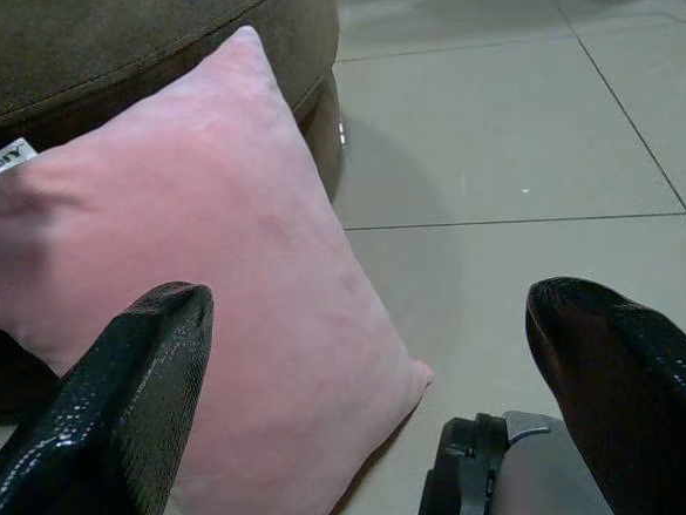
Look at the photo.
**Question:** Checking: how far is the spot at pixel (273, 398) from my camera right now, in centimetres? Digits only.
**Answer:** 33.0

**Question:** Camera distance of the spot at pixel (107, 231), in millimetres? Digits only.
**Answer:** 278

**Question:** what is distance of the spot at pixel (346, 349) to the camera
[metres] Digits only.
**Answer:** 0.384

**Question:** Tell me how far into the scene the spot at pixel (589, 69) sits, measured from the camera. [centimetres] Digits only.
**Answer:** 91.5

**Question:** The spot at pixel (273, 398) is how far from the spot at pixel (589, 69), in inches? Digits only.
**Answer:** 35.4

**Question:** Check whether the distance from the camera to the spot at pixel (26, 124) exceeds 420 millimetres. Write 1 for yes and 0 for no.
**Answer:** 0

